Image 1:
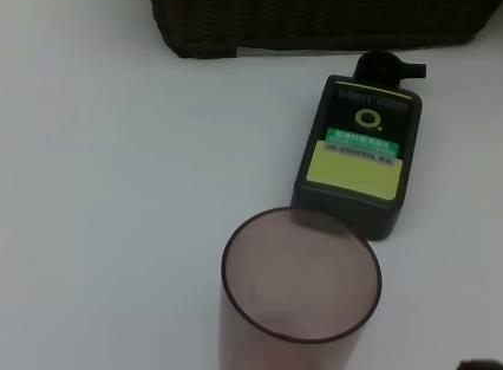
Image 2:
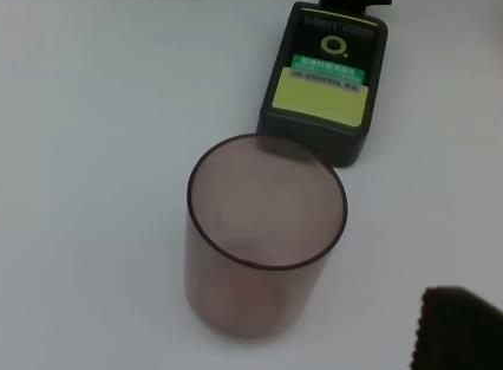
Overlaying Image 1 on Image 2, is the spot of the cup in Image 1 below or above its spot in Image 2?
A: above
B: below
B
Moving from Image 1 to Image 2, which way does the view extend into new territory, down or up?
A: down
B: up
A
